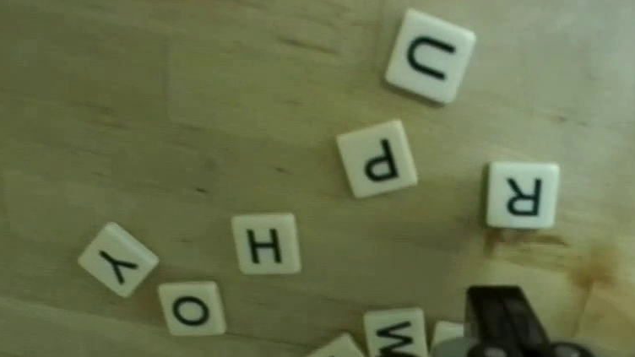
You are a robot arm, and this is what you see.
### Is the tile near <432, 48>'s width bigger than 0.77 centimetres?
Yes.

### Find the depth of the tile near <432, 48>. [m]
0.157 metres.

